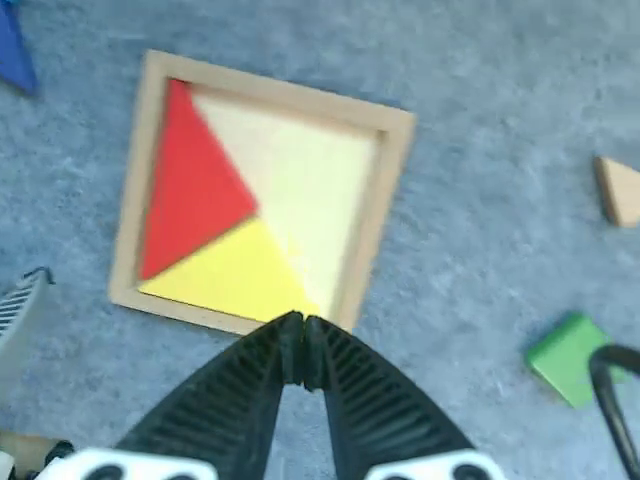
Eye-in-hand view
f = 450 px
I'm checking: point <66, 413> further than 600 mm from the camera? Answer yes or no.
No
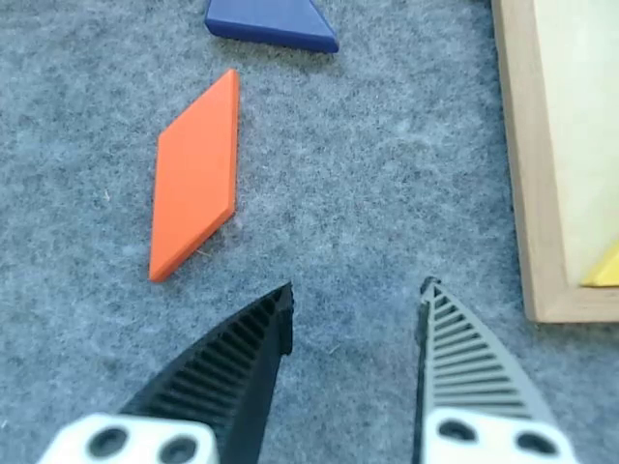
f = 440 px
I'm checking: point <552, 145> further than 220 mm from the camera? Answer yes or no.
No
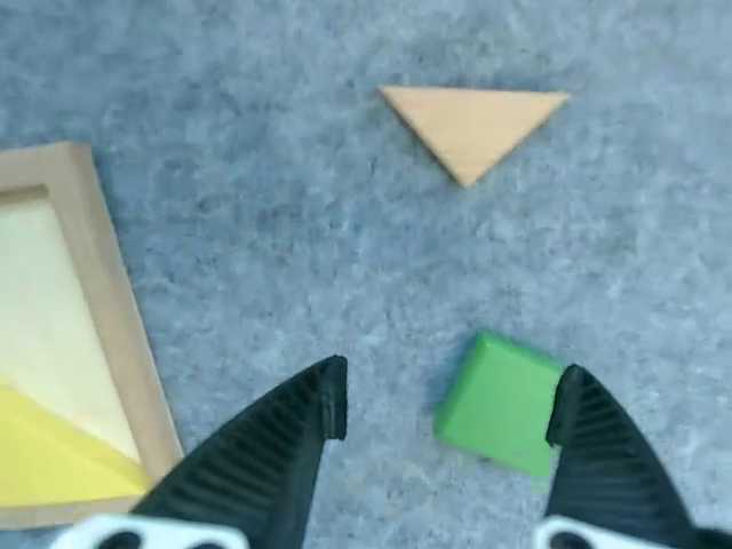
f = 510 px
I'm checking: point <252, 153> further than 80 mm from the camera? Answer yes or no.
Yes
